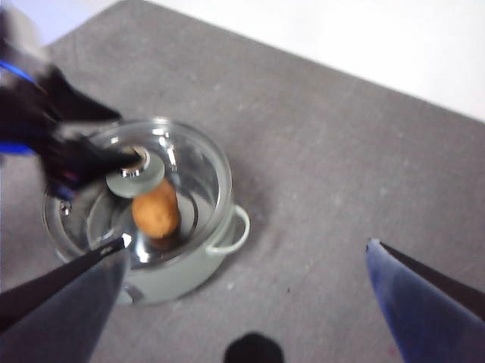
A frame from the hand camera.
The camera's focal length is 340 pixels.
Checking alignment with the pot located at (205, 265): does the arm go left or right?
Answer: Left
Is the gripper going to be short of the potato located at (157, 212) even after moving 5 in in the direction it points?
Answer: Yes
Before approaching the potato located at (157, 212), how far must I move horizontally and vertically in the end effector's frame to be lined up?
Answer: 4.9 in to the left, 5.4 in down
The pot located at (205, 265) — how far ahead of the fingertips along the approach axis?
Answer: About 10.4 in
